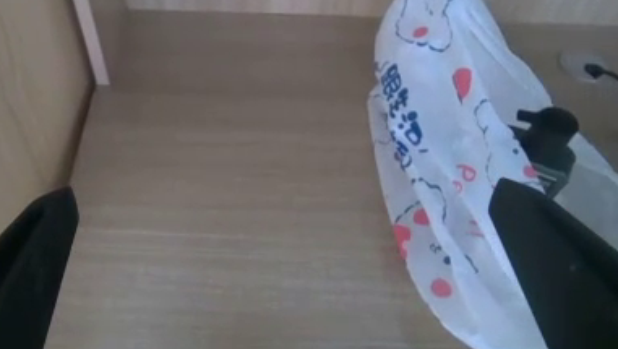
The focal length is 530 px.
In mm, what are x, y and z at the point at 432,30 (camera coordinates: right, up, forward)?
(102, 122, 498)

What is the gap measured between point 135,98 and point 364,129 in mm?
250

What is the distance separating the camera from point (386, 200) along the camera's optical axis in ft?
1.67

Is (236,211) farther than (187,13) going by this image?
No

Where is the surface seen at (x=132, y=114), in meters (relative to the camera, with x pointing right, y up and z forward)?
(-0.191, 0.065, 0.567)

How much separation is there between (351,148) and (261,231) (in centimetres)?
14.1

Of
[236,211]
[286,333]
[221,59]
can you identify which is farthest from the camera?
[221,59]

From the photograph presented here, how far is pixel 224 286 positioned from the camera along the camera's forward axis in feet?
1.49

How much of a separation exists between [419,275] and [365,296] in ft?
0.17

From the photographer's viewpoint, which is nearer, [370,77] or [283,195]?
[283,195]

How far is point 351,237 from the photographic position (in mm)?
507

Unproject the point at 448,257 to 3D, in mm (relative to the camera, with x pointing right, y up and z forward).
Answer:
(106, -65, 440)

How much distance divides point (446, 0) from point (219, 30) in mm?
293

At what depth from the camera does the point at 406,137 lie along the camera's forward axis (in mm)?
484

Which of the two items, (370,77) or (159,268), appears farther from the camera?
(370,77)

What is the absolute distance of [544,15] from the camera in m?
0.74

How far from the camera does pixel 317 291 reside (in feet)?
1.53

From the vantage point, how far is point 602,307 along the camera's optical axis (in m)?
0.10

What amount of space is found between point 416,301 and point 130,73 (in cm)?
39.2

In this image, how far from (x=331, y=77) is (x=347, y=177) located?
0.483 ft

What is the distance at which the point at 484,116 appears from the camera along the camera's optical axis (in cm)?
43.2

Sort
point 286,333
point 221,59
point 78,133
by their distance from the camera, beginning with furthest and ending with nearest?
1. point 221,59
2. point 78,133
3. point 286,333

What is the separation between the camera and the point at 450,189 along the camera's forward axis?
1.472ft
